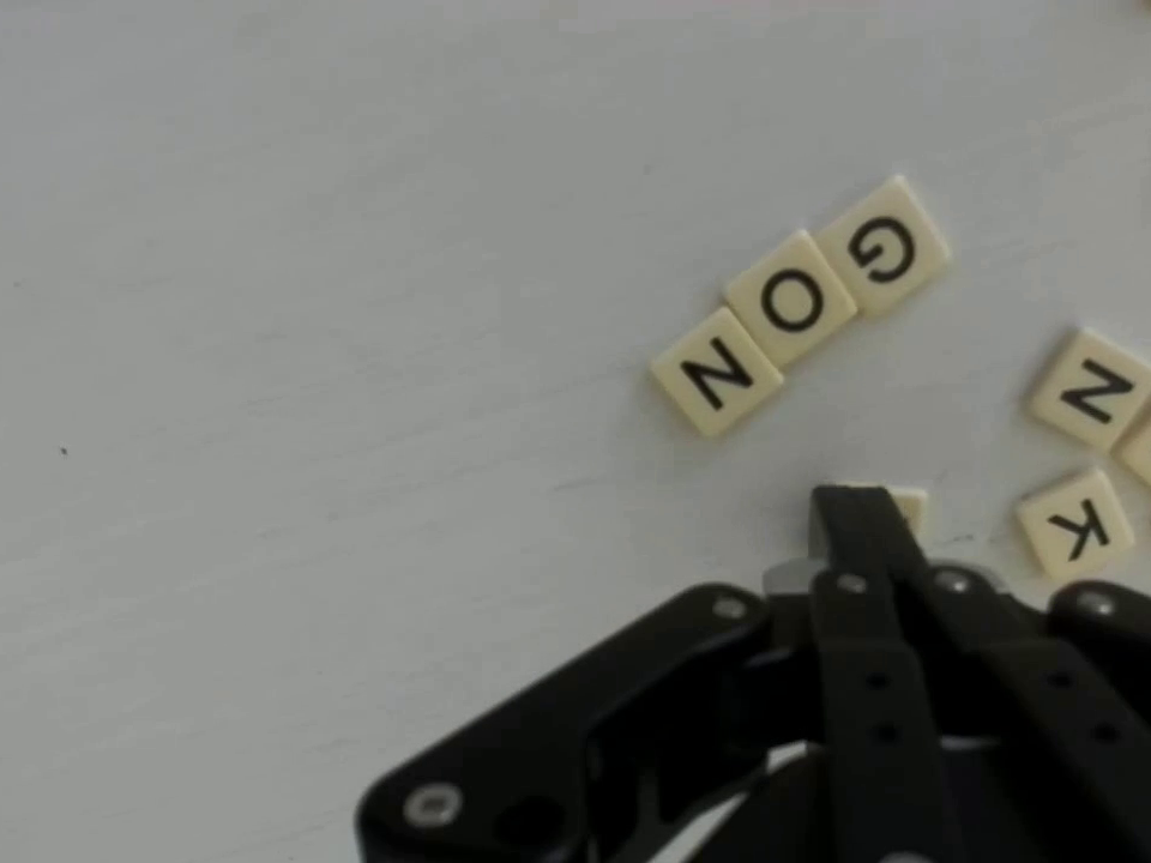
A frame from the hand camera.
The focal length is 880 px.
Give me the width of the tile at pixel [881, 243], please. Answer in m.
about 0.019 m
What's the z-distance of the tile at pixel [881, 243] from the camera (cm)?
about 15.9 cm
